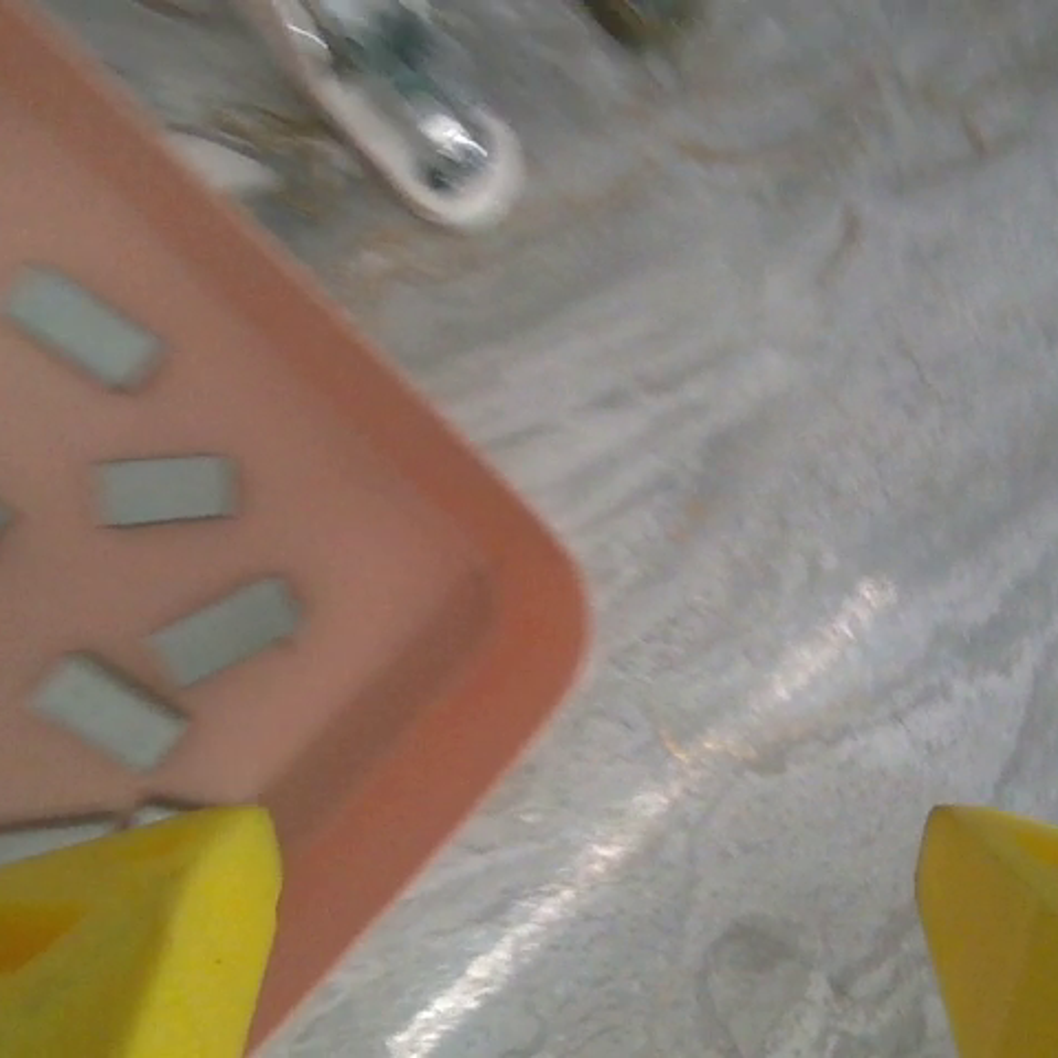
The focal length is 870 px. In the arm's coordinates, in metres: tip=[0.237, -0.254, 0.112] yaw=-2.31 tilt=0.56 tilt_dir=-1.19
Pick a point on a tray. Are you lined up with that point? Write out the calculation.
Tray: at (435, 651)
Spot straight below the gripper: (503, 742)
Gap right in the picture ~ -0.009 m
Gap up in the picture ~ 0.014 m
Picture right, in the arm's axes = (cos(yaw), sin(yaw)) = (cos(-2.31), sin(-2.31)) = (-0.674, -0.739)
Picture up, in the arm's axes = (-sin(yaw), cos(yaw)) = (0.739, -0.674)
Move = gap right * picture right + gap up * picture up = -0.009 * (-0.674, -0.739) + 0.014 * (0.739, -0.674) = (0.016, -0.003) m
Goal = tip + move = (0.237, -0.254) + (0.016, -0.003) = (0.253, -0.257) m
Length of the move = sqrt(0.016**2 + (-0.003)**2) = 0.016 m
Lined up (within 0.02 m)? 0.016 < 0.02, so yes
